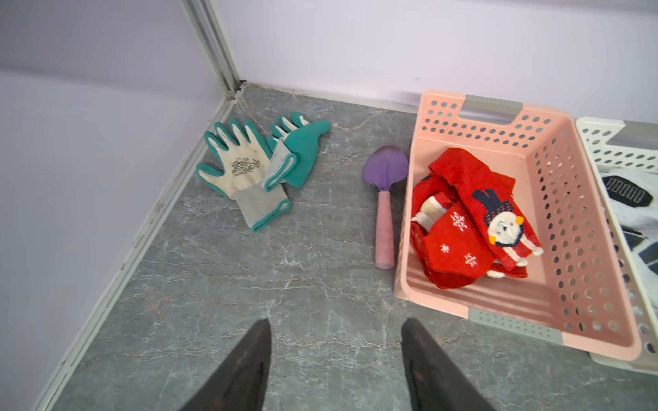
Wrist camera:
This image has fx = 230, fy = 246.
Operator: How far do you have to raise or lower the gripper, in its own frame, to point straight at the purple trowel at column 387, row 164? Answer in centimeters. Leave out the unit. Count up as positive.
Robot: -2.7
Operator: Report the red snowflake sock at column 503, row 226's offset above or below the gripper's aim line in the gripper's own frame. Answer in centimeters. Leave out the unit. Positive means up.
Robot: -8.0
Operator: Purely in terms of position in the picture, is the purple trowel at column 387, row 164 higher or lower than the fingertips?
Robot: higher
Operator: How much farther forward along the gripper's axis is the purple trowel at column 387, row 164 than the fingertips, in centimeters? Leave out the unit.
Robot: 29.1
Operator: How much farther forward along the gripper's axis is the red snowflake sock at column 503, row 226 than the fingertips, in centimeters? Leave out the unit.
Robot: 20.3
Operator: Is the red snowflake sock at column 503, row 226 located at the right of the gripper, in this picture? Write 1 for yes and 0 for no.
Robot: 1
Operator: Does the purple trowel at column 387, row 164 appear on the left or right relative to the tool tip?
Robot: right
